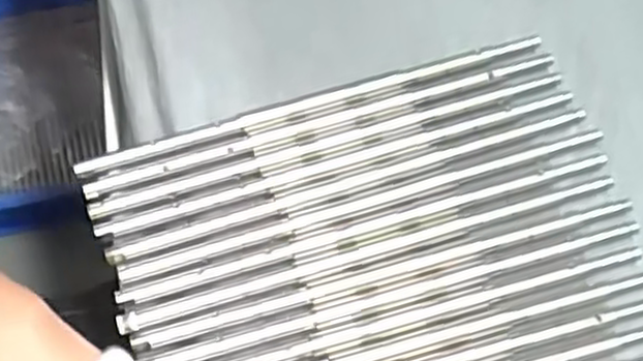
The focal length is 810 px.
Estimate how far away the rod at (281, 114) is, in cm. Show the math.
Opposite edges: (80, 185), (540, 46)
Physical span ≈ 20.7 cm
Apparent span = √((540 - 80)² + (185 - 46)²) = 481 px
Distance = focal length × physical span / apparent span = 810 × 20.7 / 481 = 34.9 cm
